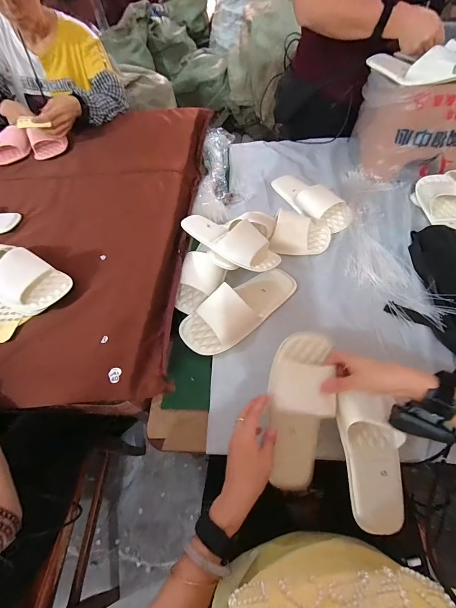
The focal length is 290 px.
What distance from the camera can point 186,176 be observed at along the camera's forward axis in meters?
0.789

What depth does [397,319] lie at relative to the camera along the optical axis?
567 millimetres

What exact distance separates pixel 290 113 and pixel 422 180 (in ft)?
1.657

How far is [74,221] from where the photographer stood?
680 mm

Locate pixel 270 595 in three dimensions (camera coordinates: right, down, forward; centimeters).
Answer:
(3.7, 24.8, 23.9)

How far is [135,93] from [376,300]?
1677 mm

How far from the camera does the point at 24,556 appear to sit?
1.768 feet

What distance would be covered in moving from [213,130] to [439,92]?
61.4cm

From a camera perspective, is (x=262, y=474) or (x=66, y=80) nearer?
(x=262, y=474)

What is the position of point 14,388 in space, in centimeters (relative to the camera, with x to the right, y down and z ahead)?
(-34.2, 13.6, 47.3)

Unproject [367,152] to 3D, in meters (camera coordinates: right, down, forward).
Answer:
(0.395, -0.426, 0.814)

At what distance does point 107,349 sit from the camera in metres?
0.486

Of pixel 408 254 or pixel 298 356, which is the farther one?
pixel 408 254

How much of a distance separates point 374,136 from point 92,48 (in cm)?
99.0

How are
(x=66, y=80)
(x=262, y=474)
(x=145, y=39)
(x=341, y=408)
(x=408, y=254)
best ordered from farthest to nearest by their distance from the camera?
(x=145, y=39), (x=66, y=80), (x=408, y=254), (x=341, y=408), (x=262, y=474)

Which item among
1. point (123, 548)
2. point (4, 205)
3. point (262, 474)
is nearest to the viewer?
point (262, 474)

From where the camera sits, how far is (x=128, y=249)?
631mm

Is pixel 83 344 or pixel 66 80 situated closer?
pixel 83 344

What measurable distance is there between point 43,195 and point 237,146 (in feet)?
2.021

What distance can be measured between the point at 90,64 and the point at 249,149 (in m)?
0.646

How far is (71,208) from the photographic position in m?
0.713

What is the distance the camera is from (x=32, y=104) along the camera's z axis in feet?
3.676

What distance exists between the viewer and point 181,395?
536mm
